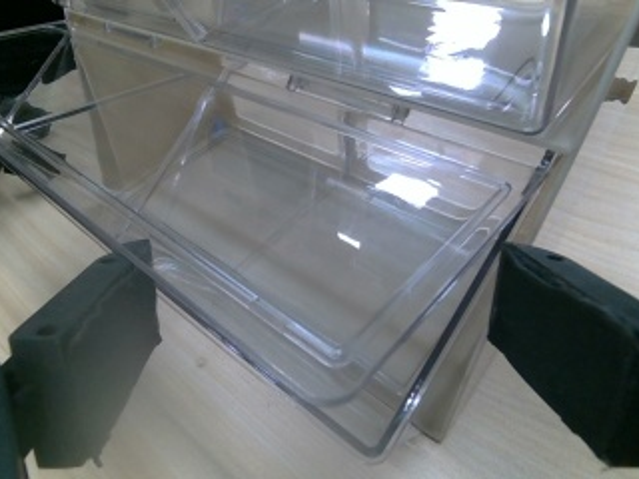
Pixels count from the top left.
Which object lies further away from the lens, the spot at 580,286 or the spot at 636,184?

spot at 636,184

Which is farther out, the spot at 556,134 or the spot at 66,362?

spot at 556,134

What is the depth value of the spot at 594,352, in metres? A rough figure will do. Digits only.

0.08

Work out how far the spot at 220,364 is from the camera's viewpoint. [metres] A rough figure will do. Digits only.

0.22

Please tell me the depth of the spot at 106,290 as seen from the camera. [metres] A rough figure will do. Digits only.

0.07

